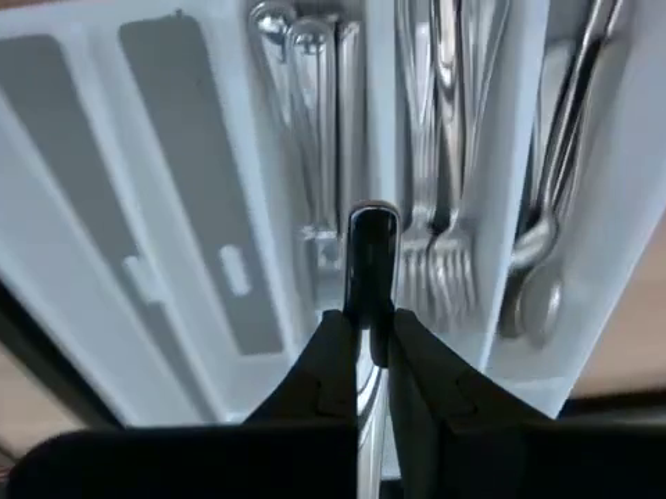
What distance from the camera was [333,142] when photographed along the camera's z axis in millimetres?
213

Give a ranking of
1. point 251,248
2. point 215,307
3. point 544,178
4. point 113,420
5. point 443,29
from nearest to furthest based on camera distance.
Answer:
point 443,29
point 544,178
point 251,248
point 215,307
point 113,420

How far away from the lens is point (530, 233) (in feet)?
0.814

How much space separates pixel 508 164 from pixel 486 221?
0.037m

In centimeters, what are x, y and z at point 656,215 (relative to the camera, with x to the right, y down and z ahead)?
(14.9, -1.6, 21.0)

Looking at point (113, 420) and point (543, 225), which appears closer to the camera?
point (543, 225)

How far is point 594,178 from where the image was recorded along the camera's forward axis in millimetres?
230

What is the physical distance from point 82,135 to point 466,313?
233mm

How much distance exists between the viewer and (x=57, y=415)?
15.41 inches

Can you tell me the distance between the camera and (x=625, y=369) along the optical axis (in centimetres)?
39.9

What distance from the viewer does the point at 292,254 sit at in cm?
25.7

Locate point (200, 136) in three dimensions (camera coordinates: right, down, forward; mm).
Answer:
(-62, -53, 208)

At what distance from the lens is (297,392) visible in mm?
65

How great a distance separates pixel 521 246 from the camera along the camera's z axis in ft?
0.824

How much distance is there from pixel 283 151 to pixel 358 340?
0.141 metres

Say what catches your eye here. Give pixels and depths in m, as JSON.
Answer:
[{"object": "slim metal utensil", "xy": [372, 257], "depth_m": 0.108}]

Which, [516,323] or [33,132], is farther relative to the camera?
[516,323]

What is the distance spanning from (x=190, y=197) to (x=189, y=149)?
2.9cm
